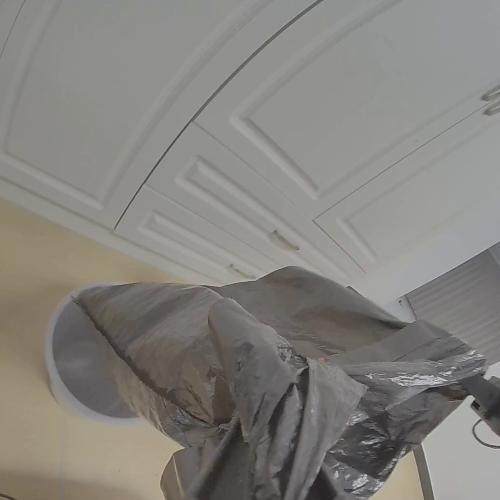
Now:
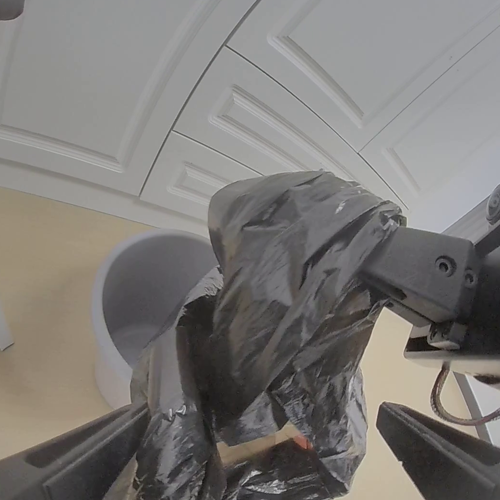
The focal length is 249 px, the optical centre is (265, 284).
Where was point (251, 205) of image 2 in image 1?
moved
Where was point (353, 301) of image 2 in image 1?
moved
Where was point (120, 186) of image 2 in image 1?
[99, 219]
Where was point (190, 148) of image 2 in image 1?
[159, 200]
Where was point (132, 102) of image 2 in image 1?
[113, 157]
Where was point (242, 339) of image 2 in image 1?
moved
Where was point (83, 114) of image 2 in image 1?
[73, 159]
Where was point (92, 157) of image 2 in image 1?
[78, 193]
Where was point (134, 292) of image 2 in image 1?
[86, 320]
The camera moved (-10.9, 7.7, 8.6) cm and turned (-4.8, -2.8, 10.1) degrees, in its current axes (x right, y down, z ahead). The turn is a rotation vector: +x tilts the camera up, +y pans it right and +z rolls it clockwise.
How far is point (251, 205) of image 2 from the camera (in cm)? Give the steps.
Match in image 1: it moved, so can't triangulate
Depth ≈ 9.6 cm
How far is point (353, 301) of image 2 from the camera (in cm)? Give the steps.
Match in image 1: it moved, so can't triangulate
Depth ≈ 8.7 cm
